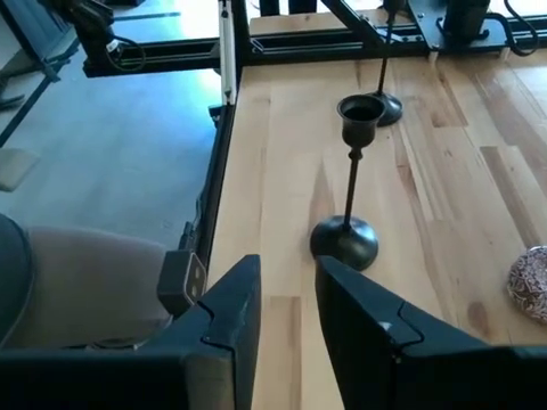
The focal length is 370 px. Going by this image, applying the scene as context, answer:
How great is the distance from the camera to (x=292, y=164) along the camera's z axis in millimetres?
470

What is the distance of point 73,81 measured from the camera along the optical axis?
2.301 meters

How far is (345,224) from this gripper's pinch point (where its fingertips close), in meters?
0.257

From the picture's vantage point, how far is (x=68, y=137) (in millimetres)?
1920

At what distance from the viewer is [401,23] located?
26.15 inches

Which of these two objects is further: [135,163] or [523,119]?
[135,163]

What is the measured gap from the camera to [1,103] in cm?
220.4

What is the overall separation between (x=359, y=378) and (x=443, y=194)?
1.280 ft

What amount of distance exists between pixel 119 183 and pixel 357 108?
1.590 meters

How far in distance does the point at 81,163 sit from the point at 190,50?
1372 mm

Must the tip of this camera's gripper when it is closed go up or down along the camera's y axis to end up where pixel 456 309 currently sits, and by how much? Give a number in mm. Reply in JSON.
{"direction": "down", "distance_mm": 75}

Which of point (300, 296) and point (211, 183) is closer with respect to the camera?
point (300, 296)

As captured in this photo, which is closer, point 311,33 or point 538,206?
point 538,206

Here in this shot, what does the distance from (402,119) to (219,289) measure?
1.604 feet

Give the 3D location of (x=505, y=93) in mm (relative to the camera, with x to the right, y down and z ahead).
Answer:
(325, -156, 527)

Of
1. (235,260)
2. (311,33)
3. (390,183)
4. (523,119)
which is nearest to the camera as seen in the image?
(235,260)

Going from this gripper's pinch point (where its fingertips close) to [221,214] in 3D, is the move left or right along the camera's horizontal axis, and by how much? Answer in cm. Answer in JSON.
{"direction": "left", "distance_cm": 6.7}

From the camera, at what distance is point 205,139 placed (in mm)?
1808

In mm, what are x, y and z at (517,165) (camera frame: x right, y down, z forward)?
(285, -46, 440)

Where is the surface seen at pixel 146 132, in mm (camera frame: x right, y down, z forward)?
(-659, -375, 1879)

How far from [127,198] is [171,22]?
1736 millimetres

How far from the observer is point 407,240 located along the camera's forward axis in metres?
0.386

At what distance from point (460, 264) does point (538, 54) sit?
427 millimetres

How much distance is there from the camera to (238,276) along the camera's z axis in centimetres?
8.8

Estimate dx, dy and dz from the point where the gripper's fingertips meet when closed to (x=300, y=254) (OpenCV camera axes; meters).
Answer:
(0.021, 0.033, 0.275)

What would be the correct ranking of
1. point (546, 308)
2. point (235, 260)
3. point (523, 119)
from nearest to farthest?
1. point (546, 308)
2. point (235, 260)
3. point (523, 119)

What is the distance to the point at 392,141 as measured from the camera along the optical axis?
48.2cm
